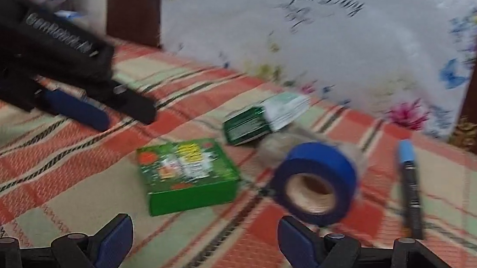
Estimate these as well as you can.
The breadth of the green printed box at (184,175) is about 0.062 m.
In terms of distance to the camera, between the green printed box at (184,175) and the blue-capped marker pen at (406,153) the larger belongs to the blue-capped marker pen.
